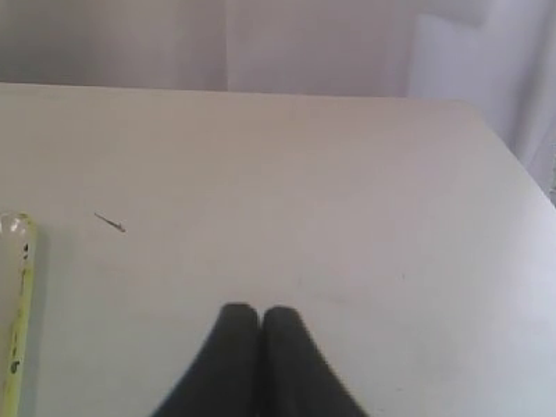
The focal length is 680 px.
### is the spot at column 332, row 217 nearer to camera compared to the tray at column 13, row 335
no

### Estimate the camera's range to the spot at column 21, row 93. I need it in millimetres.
Depth: 715 millimetres.

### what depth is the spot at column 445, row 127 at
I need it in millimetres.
Its depth is about 675 millimetres.

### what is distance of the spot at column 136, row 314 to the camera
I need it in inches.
I'd estimate 16.6 inches.

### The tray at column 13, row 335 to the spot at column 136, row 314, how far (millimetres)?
About 71 millimetres apart.

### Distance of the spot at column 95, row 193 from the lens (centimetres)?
It's about 54.3 centimetres away.

